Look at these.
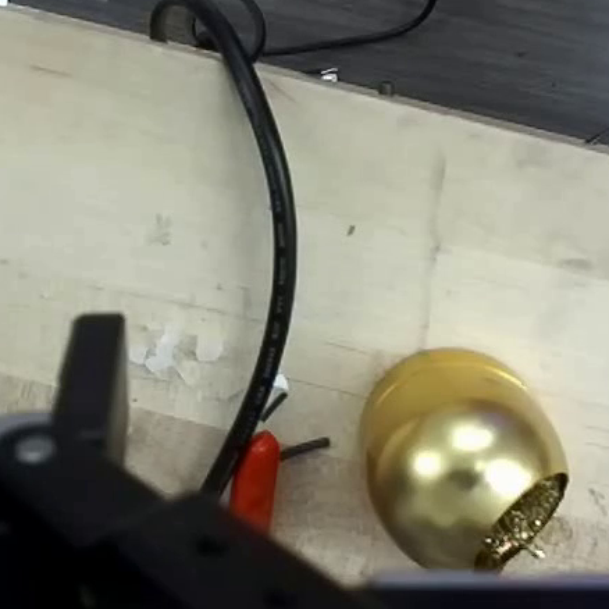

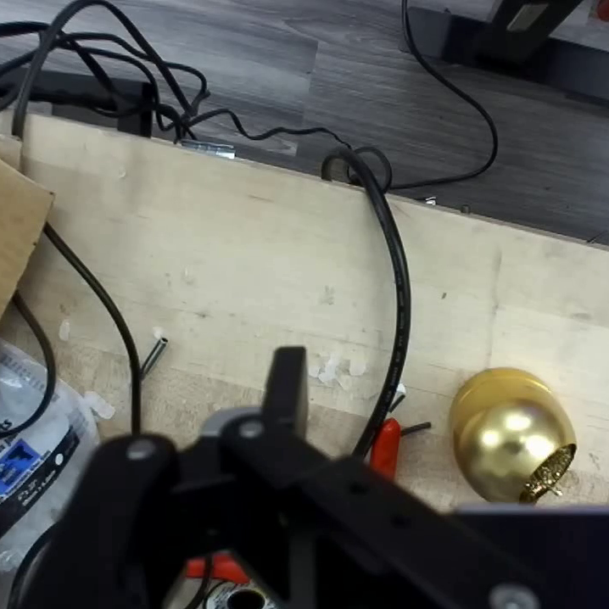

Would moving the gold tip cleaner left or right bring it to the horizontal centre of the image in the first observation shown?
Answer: left
